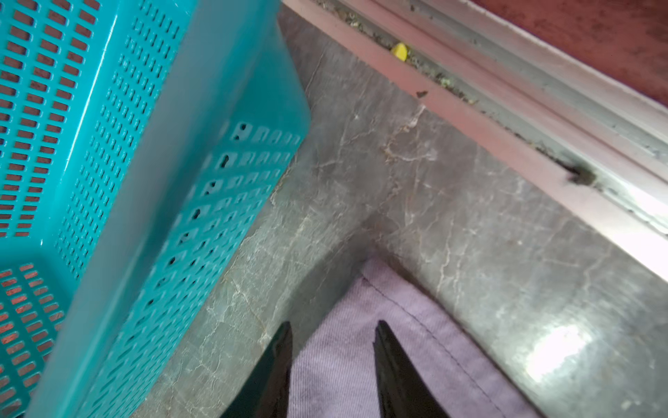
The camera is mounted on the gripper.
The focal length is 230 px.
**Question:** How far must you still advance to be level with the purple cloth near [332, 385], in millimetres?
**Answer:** 15 mm

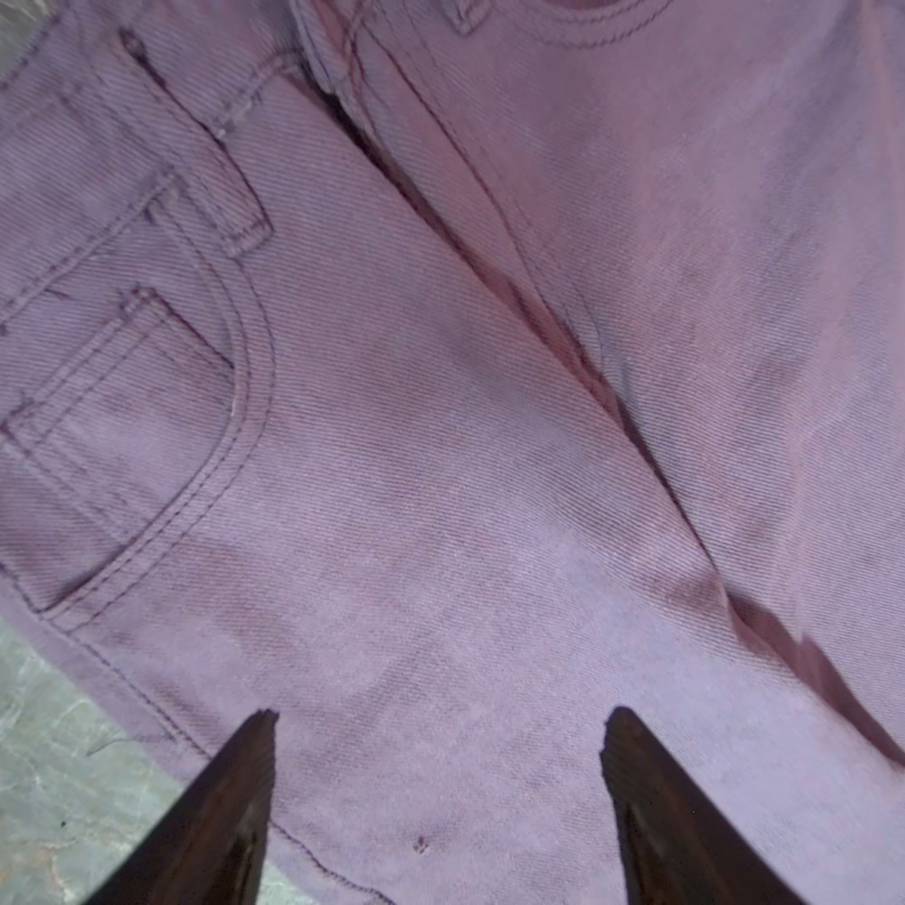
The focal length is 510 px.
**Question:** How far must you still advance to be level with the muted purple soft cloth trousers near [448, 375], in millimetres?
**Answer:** 93 mm

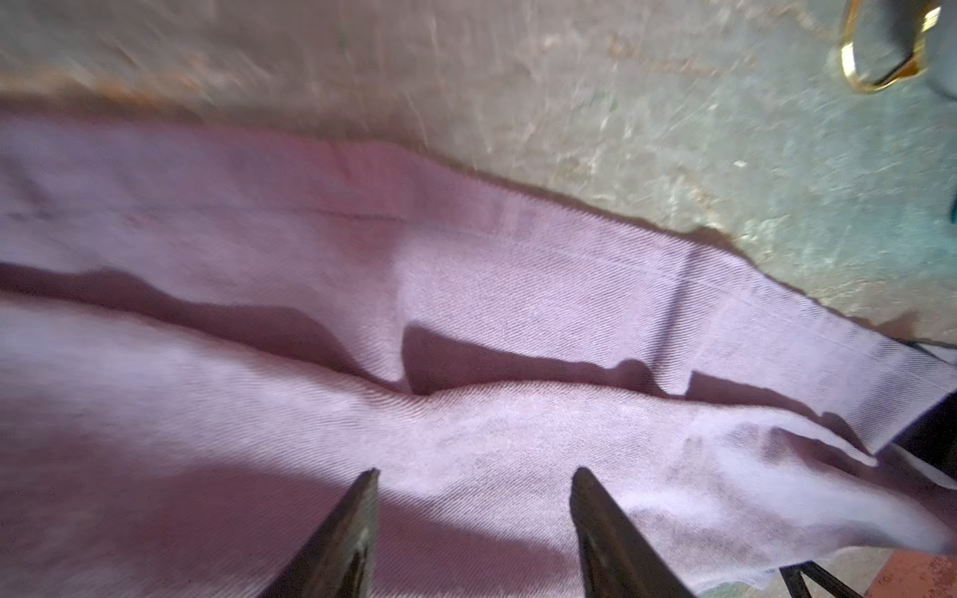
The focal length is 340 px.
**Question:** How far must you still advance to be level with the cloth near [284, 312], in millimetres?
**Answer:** 40 mm

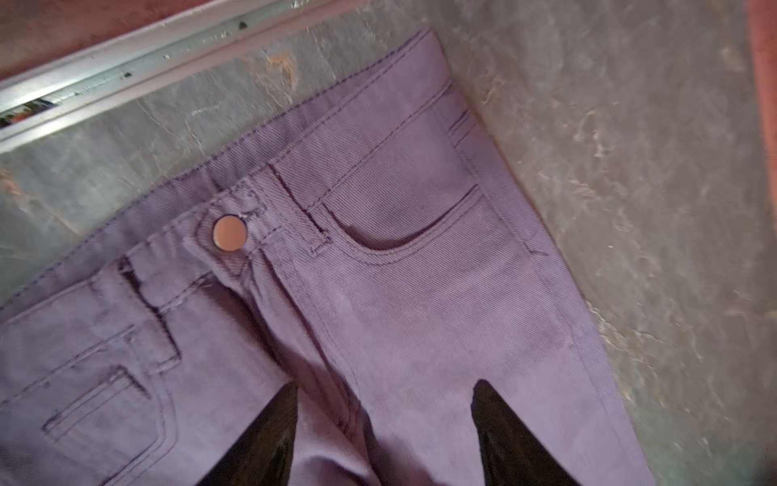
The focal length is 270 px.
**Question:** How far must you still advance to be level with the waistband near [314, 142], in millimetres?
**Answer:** 100 mm

